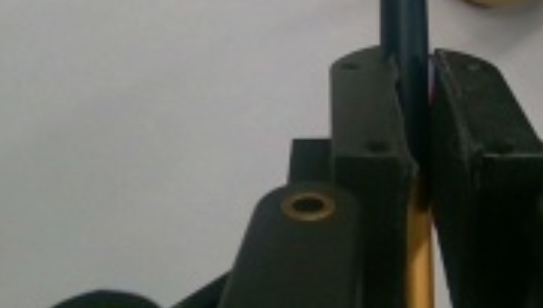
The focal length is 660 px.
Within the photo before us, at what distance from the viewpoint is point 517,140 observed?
76 millimetres

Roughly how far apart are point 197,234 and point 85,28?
0.086 m

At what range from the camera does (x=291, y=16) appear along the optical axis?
26.5cm

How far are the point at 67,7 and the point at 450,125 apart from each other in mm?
191

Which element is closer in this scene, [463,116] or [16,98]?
[463,116]

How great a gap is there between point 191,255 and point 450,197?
0.133 meters

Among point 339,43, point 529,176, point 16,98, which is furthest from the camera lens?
point 339,43

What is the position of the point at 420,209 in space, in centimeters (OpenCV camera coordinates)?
(2.1, 0.8, 9.2)

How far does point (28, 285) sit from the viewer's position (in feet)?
0.624

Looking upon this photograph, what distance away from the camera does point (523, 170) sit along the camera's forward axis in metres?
0.073

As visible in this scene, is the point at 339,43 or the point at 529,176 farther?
the point at 339,43

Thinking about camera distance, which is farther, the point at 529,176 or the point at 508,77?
the point at 508,77

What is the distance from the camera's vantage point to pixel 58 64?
0.227 m

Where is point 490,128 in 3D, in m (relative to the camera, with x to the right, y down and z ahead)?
(0.027, -0.003, 0.078)

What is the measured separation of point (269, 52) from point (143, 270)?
0.097 meters

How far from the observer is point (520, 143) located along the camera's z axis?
7.5 centimetres

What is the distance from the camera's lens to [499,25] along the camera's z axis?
0.963ft

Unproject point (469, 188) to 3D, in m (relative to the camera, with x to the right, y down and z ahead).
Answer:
(0.023, 0.004, 0.075)

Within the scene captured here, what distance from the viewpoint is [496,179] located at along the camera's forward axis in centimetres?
7.4

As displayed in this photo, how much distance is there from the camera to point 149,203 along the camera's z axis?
0.210m

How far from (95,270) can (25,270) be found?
0.018 metres

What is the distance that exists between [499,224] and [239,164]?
0.501 ft

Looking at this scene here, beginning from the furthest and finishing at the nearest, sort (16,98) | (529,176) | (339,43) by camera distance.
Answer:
1. (339,43)
2. (16,98)
3. (529,176)
